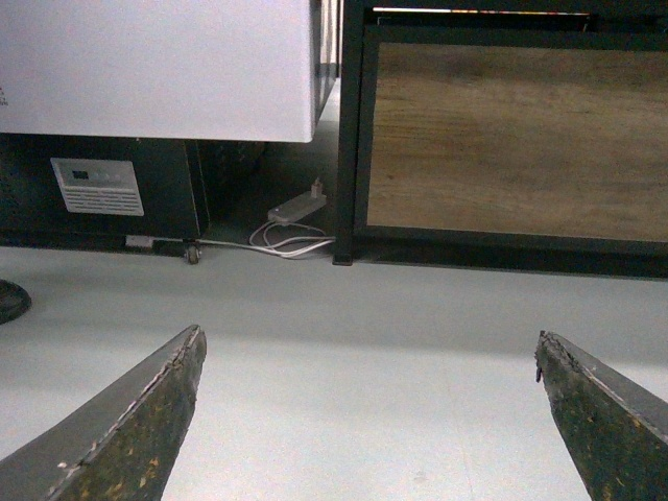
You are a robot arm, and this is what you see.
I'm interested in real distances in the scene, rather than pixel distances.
Prompt: Could you work out the distance between pixel (50, 447) and pixel (378, 216)?
Response: About 97.2 cm.

Prompt: Which is closest to the camera between pixel (359, 156) and pixel (50, 447)?
Response: Pixel (50, 447).

Prompt: What distance is pixel (664, 97) from the camera at?
Response: About 84.4 cm.

